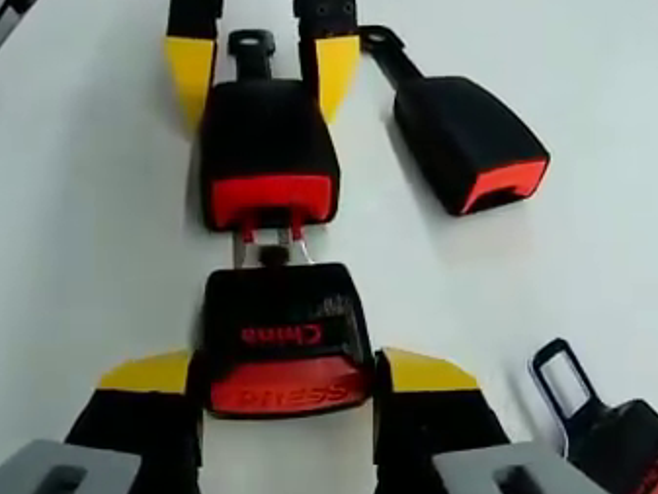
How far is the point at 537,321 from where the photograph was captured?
15.6 cm

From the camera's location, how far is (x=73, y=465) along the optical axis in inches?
2.15

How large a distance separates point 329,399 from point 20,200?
15.8 centimetres

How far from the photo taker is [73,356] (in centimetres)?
12.2

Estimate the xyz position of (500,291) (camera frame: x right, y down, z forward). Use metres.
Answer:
(0.071, 0.020, 0.161)

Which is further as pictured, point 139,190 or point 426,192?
point 426,192

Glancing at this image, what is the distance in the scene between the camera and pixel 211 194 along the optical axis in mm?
141

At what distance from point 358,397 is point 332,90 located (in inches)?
5.16

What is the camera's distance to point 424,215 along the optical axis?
17.8cm

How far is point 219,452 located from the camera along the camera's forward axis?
0.116 metres

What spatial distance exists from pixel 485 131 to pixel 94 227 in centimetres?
17.1

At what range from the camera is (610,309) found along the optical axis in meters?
0.162

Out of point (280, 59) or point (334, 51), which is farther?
point (280, 59)

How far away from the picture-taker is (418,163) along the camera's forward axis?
0.195m

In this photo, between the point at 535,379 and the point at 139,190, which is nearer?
the point at 535,379

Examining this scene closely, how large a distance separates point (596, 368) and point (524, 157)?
0.097 m

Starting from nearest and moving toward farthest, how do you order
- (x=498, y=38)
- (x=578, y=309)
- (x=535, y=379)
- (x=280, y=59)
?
(x=535, y=379), (x=578, y=309), (x=280, y=59), (x=498, y=38)

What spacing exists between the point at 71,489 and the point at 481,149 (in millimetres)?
172

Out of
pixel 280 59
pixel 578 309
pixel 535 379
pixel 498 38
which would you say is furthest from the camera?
pixel 498 38

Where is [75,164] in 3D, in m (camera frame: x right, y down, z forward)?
(-0.120, -0.036, 0.167)

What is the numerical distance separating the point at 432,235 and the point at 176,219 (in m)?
0.106

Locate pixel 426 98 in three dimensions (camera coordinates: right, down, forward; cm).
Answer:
(4.7, -6.7, 18.1)

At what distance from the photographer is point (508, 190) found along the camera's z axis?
6.74 inches
